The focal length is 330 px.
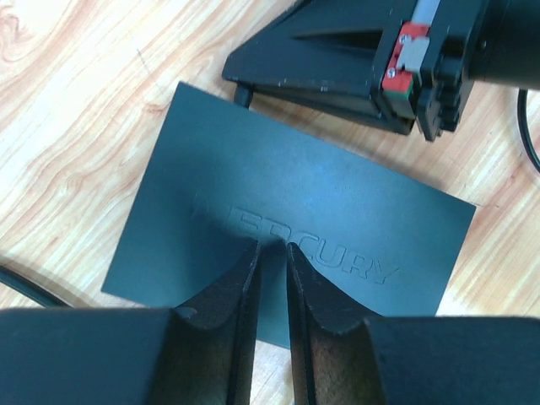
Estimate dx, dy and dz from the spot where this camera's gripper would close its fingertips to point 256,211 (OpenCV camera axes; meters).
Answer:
(-0.007, -0.018, 0.002)

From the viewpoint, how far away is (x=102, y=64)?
161mm

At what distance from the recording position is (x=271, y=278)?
15.8cm

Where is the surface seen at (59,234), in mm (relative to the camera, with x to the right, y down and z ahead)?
(-108, 15, 162)

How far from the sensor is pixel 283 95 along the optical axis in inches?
5.90

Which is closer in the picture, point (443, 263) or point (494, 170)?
point (443, 263)

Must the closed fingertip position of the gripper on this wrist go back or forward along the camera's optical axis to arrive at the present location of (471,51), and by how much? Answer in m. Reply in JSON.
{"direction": "back", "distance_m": 0.051}

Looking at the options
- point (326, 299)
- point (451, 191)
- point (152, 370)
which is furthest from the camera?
point (451, 191)

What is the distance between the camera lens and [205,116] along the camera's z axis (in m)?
0.146

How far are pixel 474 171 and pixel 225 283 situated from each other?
0.173 m

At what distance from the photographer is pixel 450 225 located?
168mm

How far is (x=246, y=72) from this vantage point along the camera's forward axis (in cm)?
14.8

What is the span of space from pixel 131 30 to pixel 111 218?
0.309 ft

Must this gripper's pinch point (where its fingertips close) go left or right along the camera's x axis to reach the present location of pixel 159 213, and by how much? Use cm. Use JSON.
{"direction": "left", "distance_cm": 5.1}

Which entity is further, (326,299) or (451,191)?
(451,191)

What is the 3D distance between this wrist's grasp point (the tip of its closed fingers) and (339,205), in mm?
38

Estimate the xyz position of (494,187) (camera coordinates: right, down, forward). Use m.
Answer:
(0.133, -0.010, 0.198)

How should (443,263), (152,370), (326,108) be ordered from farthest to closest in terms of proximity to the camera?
(443,263), (326,108), (152,370)

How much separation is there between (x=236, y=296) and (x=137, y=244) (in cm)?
8.3

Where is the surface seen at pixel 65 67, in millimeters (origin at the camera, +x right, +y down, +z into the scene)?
(-102, -67, 158)

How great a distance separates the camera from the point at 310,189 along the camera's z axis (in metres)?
0.153

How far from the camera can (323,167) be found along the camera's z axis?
6.01 inches

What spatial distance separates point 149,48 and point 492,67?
15.0 cm

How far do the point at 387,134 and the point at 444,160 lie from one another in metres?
0.039

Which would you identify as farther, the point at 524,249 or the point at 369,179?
the point at 524,249

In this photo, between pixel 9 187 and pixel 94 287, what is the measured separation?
6.3cm

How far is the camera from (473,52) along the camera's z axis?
0.105 metres
